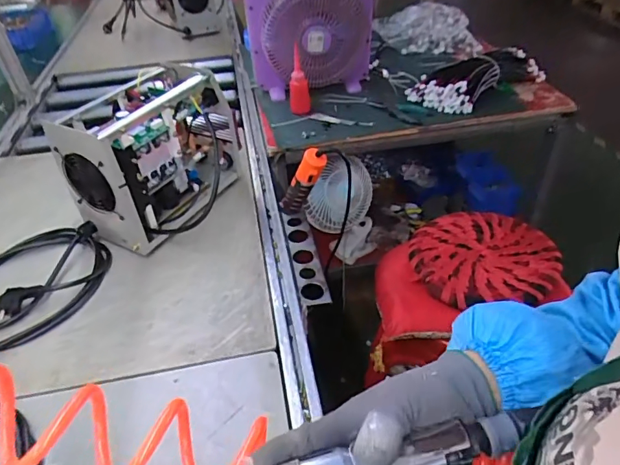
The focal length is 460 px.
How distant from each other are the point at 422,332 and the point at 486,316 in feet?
1.768

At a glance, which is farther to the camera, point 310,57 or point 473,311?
point 310,57

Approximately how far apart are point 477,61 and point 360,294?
0.723 meters

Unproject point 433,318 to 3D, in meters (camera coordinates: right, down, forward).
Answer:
(0.237, 0.165, 0.883)

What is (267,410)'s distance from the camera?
1.955 ft

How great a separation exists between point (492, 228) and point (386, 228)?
0.368 m

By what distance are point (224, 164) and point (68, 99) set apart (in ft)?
2.770

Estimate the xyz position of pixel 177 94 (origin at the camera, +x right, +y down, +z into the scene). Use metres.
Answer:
(-0.242, -0.253, 0.844)

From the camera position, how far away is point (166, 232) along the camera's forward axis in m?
0.844

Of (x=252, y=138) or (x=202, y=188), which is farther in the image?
(x=252, y=138)

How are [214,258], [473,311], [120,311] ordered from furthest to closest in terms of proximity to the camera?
[214,258], [120,311], [473,311]

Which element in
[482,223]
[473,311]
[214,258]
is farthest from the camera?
[482,223]

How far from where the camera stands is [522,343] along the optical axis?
338 mm

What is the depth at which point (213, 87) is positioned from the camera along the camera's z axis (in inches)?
35.15

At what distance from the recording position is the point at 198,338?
2.249 ft

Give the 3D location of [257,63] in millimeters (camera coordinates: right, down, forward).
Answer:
(-141, -456, 1239)

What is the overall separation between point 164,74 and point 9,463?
763mm

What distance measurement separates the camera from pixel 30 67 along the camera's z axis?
68.93 inches

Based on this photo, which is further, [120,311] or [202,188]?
[202,188]

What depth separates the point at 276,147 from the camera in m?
1.054

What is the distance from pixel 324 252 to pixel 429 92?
1.735 feet

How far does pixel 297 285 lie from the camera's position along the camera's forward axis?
781 mm

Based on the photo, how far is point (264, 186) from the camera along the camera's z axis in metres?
1.007
